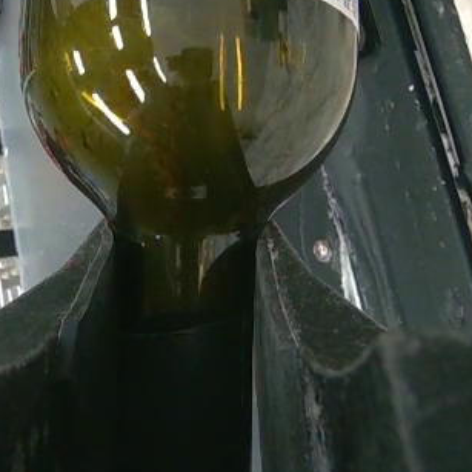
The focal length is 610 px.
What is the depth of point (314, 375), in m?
0.061
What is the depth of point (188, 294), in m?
0.115
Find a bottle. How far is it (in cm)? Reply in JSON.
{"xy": [189, 37], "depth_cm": 10.2}
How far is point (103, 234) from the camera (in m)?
0.131
